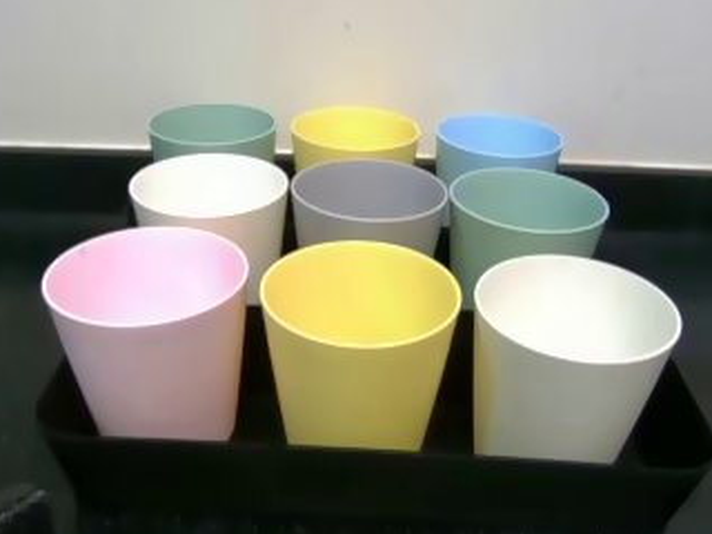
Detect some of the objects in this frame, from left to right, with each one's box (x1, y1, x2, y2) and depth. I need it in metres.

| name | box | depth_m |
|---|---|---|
| pink cup | [42, 227, 249, 441] | 0.246 |
| white cup | [129, 154, 289, 305] | 0.362 |
| green cup | [149, 105, 276, 162] | 0.444 |
| yellow cup | [260, 240, 461, 452] | 0.311 |
| yellow cup | [291, 107, 421, 171] | 0.436 |
| gray cup | [291, 160, 447, 256] | 0.372 |
| blue cup | [436, 113, 563, 187] | 0.440 |
| green cup | [449, 169, 610, 307] | 0.379 |
| white cup | [474, 256, 681, 465] | 0.305 |

